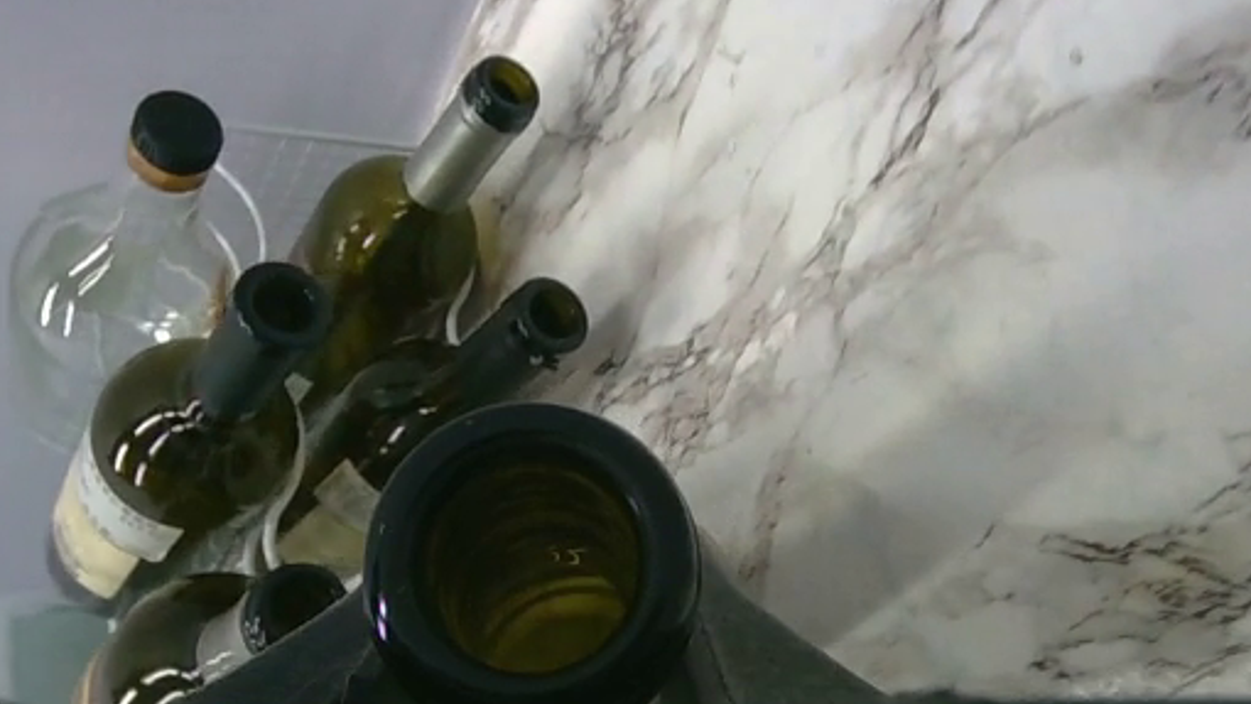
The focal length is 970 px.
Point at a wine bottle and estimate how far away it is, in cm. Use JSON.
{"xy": [192, 432], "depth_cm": 33.4}
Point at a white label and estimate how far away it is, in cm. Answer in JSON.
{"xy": [104, 535], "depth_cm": 38.2}
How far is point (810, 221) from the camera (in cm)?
28.8
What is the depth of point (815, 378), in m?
0.289
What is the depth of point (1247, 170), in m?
0.189
